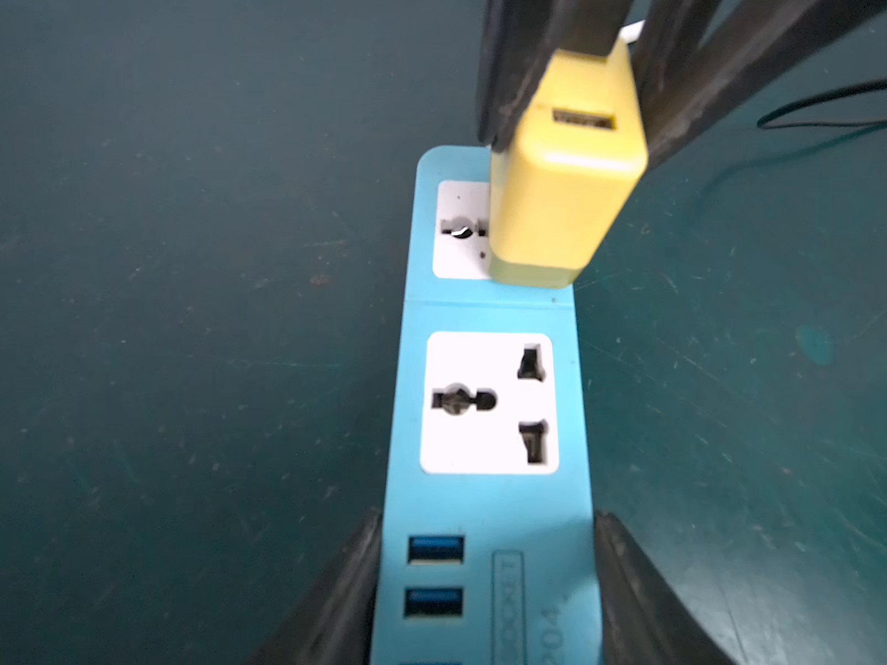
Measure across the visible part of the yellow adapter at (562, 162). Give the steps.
Real span ≈ 2.5 cm
Opposite edges: (514, 133), (625, 201)
Span in the image = √((625 − 514)² + (201 − 133)²) = 130 px
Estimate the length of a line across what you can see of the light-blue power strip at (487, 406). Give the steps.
Real span ≈ 4.5 cm
Opposite edges: (394, 405), (582, 408)
Span in the image = √((582 − 394)² + (408 − 405)²) = 188 px
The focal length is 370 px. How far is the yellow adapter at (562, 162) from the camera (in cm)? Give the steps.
Distance from the camera = focal length × real span / span in the image = 370 × 2.5 / 130 = 7.1 cm
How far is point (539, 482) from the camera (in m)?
0.083
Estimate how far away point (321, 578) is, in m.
0.072
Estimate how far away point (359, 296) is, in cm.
13.7
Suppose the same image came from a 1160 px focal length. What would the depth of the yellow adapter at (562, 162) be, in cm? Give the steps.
Distance from the camera = focal length × real span / span in the image = 1160 × 2.5 / 130 = 22.3 cm
